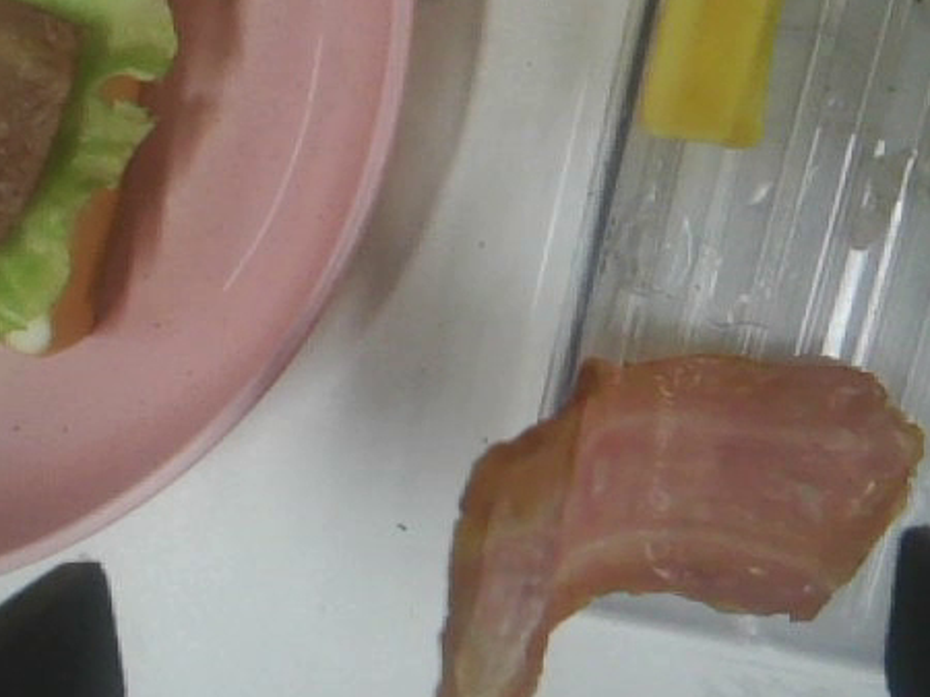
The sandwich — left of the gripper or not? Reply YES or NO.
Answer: YES
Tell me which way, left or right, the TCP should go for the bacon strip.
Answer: right
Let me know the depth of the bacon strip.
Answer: 181 mm
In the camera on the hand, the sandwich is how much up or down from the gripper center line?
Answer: up 62 mm
